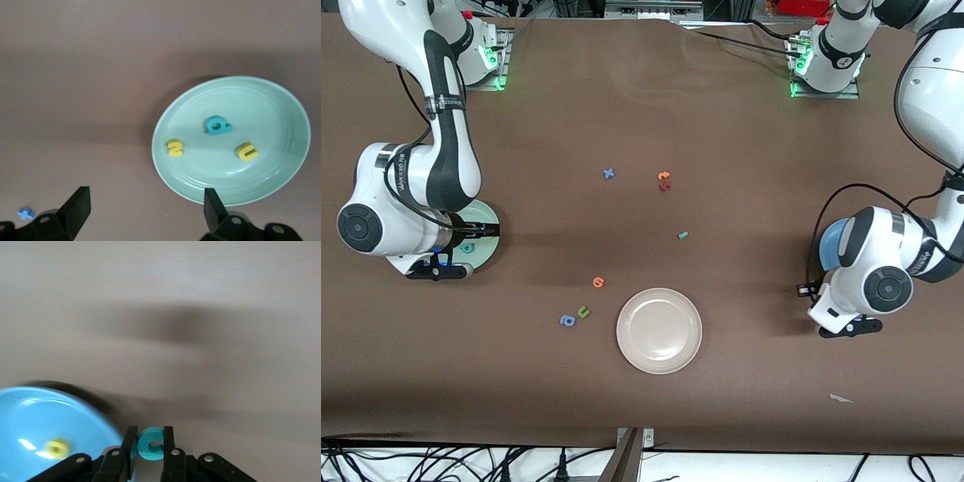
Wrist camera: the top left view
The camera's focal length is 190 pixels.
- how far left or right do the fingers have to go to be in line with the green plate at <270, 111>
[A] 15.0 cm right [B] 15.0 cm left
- [A]
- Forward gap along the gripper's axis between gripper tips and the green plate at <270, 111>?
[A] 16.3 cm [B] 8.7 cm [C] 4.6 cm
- [B]
